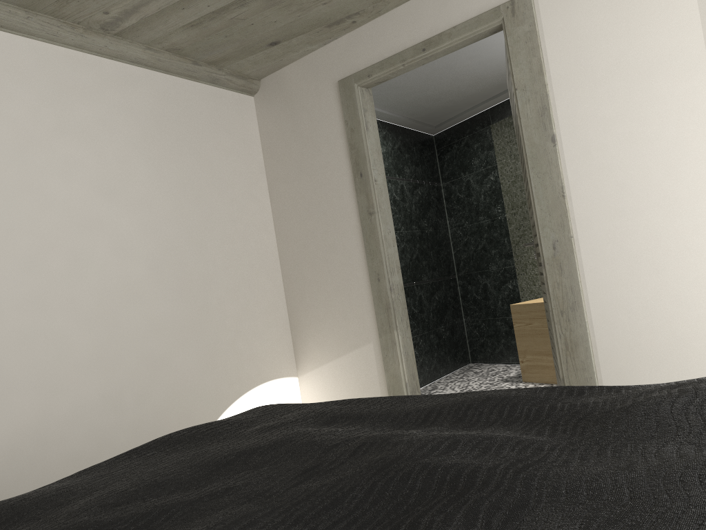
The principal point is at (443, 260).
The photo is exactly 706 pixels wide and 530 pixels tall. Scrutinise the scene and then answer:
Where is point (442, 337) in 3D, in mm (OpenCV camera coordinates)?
(-5, 857, 6747)

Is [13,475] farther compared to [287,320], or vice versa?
[287,320]

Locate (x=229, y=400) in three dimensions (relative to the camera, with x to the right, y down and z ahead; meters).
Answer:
(-1.41, 0.92, 3.97)

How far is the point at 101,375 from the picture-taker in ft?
10.6

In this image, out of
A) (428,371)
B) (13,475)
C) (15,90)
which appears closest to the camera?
(13,475)

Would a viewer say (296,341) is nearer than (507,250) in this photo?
Yes

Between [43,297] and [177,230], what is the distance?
0.92 m

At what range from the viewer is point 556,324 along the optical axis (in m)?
3.24

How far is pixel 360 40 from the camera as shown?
12.9 feet

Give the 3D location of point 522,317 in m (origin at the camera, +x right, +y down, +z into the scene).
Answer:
(0.73, 0.52, 5.53)

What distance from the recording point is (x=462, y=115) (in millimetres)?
6632

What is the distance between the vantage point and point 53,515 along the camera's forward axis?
112 centimetres

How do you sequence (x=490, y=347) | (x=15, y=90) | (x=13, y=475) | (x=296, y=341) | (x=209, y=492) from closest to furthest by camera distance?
1. (x=209, y=492)
2. (x=13, y=475)
3. (x=15, y=90)
4. (x=296, y=341)
5. (x=490, y=347)

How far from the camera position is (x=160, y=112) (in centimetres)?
385

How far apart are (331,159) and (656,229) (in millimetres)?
2263

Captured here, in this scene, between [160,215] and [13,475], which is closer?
[13,475]

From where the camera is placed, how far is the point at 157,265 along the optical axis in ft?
12.0

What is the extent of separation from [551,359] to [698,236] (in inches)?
103

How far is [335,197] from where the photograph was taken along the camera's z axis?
165 inches

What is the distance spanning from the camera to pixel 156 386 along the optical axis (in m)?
3.52

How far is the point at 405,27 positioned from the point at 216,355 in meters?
2.42

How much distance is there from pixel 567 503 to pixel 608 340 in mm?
2429

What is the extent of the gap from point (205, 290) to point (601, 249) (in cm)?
253
